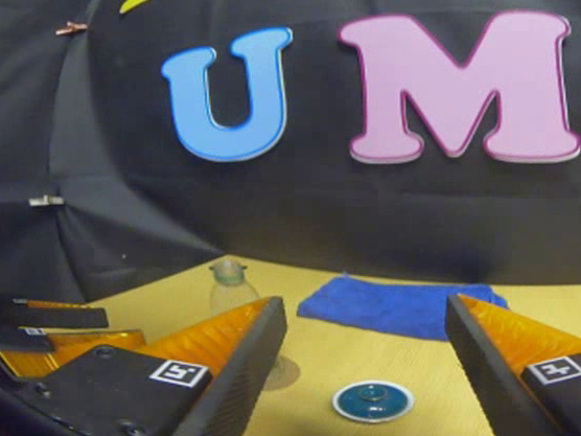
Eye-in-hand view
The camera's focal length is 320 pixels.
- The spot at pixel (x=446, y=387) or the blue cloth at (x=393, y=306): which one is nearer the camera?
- the spot at pixel (x=446, y=387)
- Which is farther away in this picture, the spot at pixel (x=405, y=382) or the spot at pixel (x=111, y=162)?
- the spot at pixel (x=111, y=162)
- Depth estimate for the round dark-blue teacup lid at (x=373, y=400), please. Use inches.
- roughly 11.7 in
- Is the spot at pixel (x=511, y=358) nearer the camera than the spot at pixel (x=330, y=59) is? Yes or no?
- yes
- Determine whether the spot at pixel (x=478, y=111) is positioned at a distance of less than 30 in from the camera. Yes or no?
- yes
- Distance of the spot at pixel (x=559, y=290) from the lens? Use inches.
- roughly 16.9 in
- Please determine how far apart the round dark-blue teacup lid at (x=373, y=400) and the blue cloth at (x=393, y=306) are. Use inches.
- roughly 10.0 in
